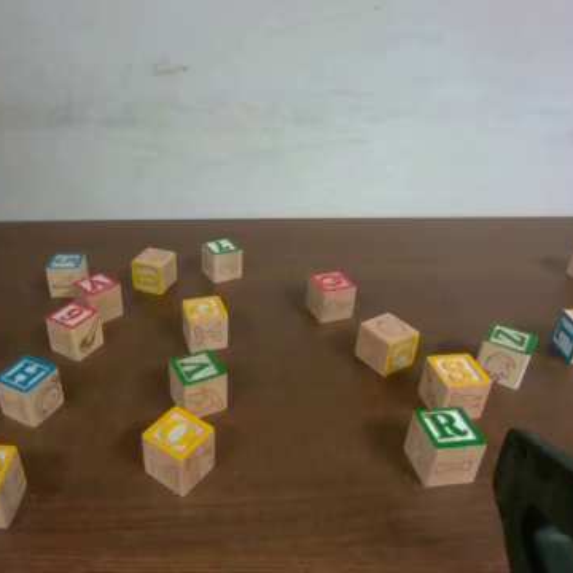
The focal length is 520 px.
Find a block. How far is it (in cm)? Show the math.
Pixel: (179, 438)
Endpoints: (153, 475), (204, 423)
Size in pixels = √((204 − 153)² + (475 − 423)²) = 73 px
True size ≈ 4.3 cm
Depth = focal length × true size / size in pixels = 520 × 4.3 / 73 = 30.6 cm
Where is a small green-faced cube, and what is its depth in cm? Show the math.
Pixel: (196, 368)
Endpoints: (170, 385), (226, 382)
Size in pixels = √((226 − 170)² + (385 − 382)²) = 56 px
True size ≈ 3.6 cm
Depth = focal length × true size / size in pixels = 520 × 3.6 / 56 = 33.4 cm
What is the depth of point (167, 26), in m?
0.521
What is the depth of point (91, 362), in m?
0.395
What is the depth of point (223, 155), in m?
0.590
